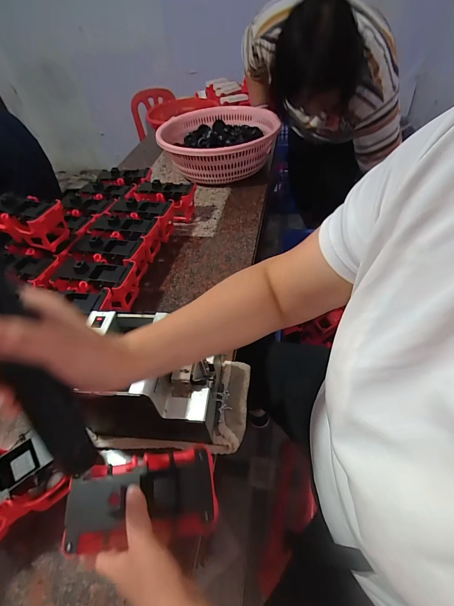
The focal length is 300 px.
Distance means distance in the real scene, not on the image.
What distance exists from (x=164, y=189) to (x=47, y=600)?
30.91 inches

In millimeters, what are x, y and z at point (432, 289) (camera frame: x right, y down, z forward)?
(134, -9, 197)

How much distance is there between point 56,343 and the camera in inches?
8.12

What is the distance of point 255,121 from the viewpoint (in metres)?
1.05

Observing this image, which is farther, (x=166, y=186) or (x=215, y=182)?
(x=215, y=182)

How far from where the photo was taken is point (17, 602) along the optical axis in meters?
0.34

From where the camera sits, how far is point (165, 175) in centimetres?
107.6

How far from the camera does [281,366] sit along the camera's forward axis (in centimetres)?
61.2

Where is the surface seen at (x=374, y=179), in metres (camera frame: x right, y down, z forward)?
(0.124, -0.104, 0.254)

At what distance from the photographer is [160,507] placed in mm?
310

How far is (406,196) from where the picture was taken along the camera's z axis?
0.705 feet

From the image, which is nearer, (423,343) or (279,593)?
(423,343)

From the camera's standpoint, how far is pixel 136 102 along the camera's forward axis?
1930 millimetres

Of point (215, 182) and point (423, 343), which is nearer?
point (423, 343)

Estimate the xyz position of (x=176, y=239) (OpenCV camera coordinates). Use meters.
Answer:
(-0.133, -0.169, 0.799)

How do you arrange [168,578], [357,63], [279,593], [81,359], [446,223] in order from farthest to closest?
[357,63]
[279,593]
[168,578]
[81,359]
[446,223]

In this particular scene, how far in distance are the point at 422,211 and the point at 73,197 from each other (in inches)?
32.11

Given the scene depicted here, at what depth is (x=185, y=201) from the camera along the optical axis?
2.591 feet

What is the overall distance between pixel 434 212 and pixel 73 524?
42.0cm

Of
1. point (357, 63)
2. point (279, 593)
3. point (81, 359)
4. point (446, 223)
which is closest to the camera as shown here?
point (446, 223)

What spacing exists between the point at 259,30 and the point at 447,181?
2.830ft

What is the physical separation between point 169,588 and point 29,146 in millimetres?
1335

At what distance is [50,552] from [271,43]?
112.7 cm
